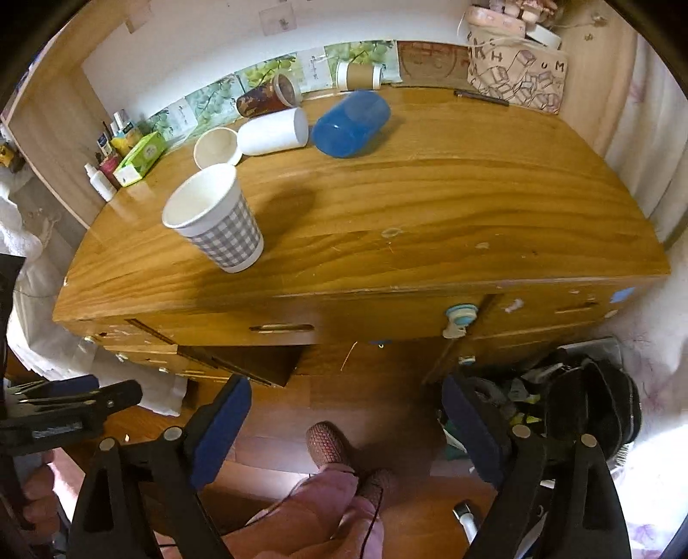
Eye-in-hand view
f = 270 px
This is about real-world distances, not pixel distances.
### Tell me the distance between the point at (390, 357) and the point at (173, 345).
about 66.4 cm

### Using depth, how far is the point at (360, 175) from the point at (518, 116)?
about 35.0 cm

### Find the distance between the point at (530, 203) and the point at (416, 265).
about 15.8 cm

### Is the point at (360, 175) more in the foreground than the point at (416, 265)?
no

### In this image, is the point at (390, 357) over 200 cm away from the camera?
no

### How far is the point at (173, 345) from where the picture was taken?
about 41.0 cm

